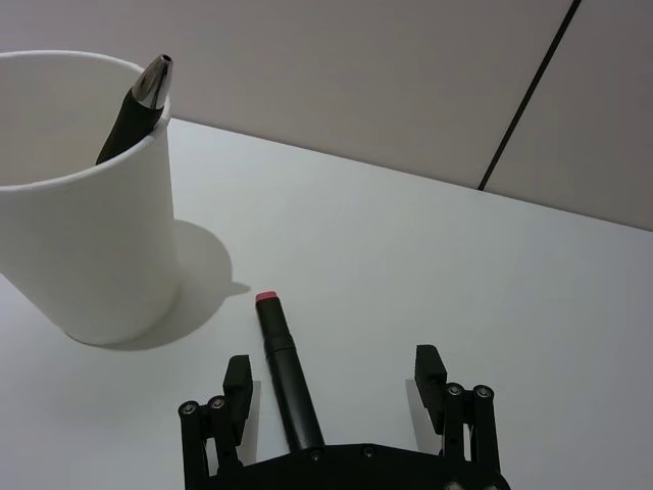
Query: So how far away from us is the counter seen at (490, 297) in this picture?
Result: 0.254 m
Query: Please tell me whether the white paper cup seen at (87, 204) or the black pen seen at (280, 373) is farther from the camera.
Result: the black pen
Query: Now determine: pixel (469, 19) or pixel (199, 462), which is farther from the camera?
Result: pixel (469, 19)
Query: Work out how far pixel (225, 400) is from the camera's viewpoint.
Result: 0.144 m
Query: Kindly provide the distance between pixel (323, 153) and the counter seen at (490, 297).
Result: 0.166 m
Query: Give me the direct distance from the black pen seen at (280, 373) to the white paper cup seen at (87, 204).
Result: 0.113 m
